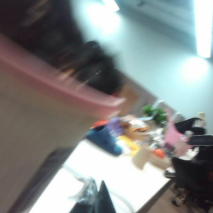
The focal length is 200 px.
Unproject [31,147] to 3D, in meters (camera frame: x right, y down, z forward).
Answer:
(-0.072, 0.039, 0.197)

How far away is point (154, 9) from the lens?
5.309 m

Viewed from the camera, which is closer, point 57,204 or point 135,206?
point 57,204

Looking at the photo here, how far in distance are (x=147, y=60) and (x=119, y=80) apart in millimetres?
5184

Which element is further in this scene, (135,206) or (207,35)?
(207,35)

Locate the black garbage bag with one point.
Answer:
(83, 60)

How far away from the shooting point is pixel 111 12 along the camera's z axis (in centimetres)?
580.6

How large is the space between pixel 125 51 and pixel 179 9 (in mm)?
1612

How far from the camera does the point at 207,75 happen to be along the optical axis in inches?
182.74

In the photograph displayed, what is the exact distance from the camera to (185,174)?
1.339ft

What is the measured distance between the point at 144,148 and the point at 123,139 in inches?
7.49

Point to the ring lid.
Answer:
(51,81)

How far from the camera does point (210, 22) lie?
3.737 meters

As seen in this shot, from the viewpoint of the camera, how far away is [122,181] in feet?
2.217

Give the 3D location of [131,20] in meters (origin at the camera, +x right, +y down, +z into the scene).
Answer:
(0.695, -2.374, 5.567)

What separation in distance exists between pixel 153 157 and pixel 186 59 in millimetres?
4361

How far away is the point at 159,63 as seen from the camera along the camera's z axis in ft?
16.631

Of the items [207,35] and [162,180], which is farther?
[207,35]

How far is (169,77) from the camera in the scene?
491.3 centimetres
